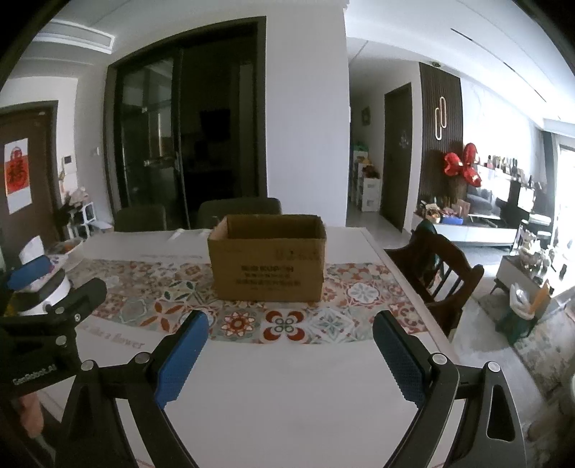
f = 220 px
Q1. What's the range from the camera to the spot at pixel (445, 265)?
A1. 658mm, roughly.

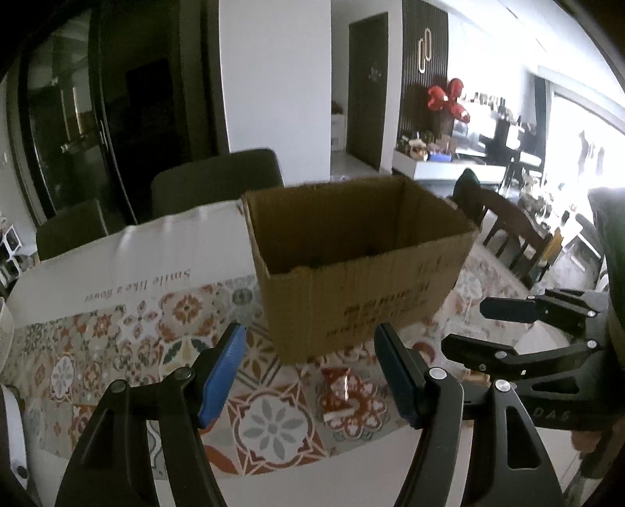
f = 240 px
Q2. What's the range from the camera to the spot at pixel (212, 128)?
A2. 1095mm, roughly.

